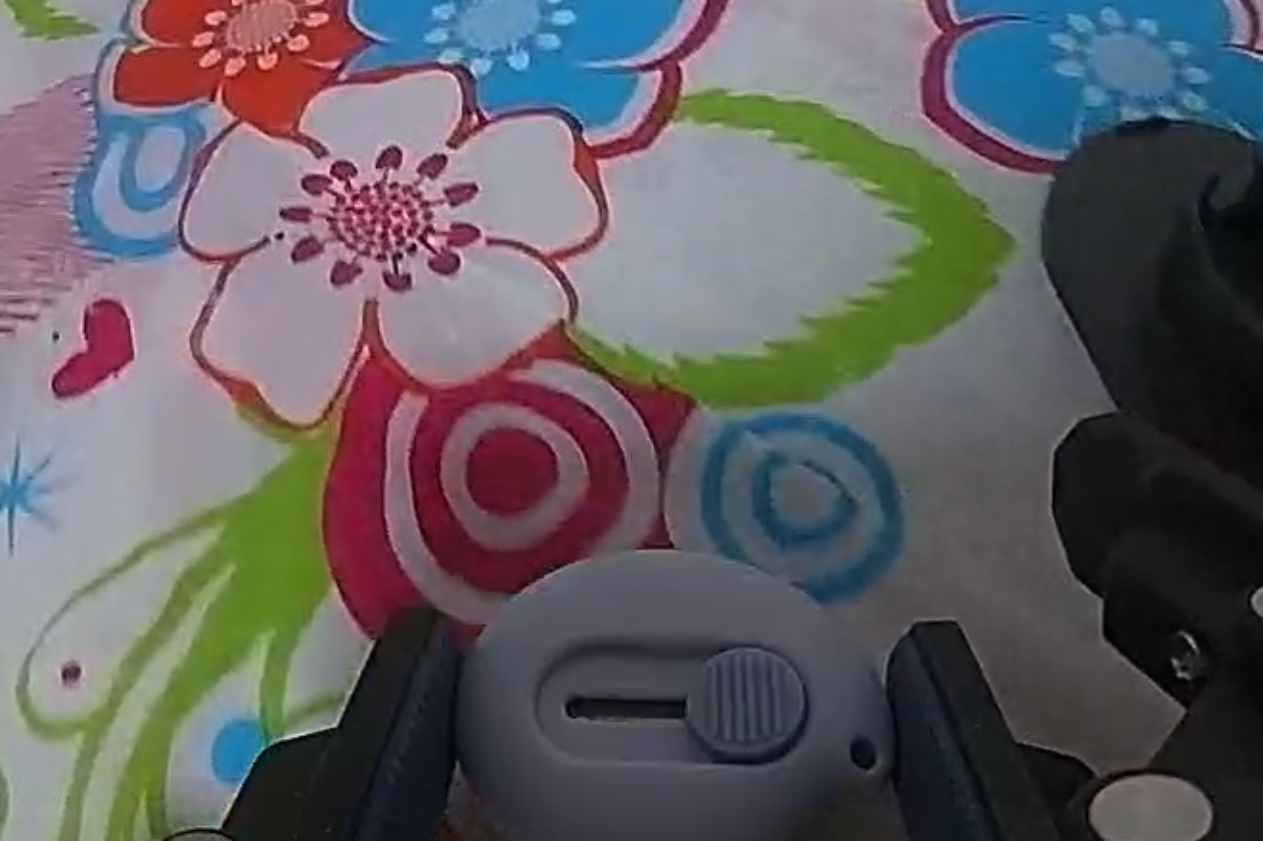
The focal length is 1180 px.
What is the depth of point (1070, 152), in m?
0.184
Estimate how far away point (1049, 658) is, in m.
0.134
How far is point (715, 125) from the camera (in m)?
0.191
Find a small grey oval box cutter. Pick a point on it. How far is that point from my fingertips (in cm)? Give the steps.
Where the fingertips would meet: pixel (661, 646), depth ≈ 13.1 cm
Small grey oval box cutter: pixel (656, 707), depth ≈ 11.5 cm
Ahead = object depth - fingertip depth = 11.5 - 13.1 = -1.6 cm
Right of the fingertips ≈ -0.1 cm
Down from the fingertips ≈ 0.2 cm
Straight-line distance = √(ahead² + right² + down²) = √((-1.6)² + (-0.1)² + 0.2²) = 1.6 cm
